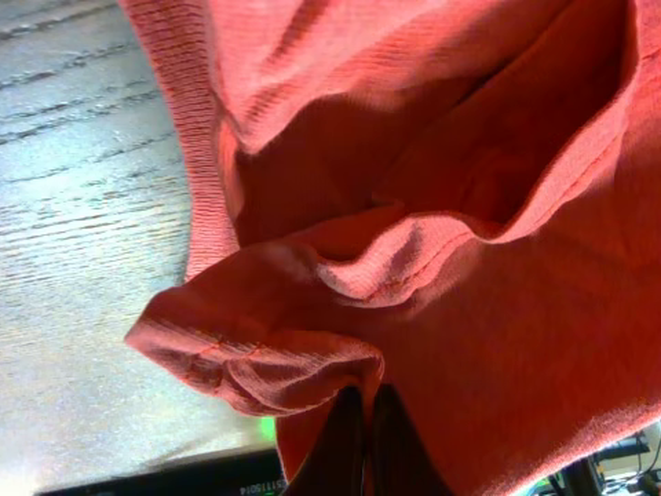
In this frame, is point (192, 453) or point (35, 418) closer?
point (35, 418)

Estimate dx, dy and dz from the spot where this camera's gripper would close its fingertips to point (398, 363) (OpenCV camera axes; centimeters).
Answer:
(1.0, -0.4, 2.0)

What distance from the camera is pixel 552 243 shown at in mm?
107

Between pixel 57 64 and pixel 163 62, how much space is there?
17 millimetres

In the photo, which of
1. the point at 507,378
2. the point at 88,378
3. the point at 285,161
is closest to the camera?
the point at 285,161

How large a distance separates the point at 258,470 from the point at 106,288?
27.7 cm

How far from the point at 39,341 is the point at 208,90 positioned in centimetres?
12.6

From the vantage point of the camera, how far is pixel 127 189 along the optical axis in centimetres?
10.4

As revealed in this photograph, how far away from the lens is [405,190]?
93mm

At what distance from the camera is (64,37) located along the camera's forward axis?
7.5 centimetres

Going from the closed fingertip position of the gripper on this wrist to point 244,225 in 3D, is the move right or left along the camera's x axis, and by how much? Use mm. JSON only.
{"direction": "left", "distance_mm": 27}

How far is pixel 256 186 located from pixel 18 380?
0.509 ft

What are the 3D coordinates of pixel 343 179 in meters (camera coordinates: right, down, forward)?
(0.003, -0.014, 0.095)

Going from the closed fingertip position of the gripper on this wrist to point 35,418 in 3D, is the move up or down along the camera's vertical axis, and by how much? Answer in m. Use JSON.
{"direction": "down", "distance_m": 0.048}

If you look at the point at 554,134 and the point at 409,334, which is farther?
the point at 409,334

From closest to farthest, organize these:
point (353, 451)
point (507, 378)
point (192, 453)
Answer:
point (353, 451), point (507, 378), point (192, 453)

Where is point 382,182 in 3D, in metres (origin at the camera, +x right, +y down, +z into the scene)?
(0.011, -0.014, 0.094)

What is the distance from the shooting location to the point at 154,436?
276 mm

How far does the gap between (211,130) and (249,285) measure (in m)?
0.033

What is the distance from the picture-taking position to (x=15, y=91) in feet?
0.270

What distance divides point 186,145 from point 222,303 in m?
0.034

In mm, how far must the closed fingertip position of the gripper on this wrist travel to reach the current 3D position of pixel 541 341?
51

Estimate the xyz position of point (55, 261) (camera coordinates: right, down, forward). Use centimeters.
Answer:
(-7.2, 0.3, 12.4)

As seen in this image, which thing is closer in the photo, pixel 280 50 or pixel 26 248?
pixel 280 50

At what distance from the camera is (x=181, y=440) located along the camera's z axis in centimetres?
29.3

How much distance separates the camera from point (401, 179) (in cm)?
9.3

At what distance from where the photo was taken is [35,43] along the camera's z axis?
7.5cm
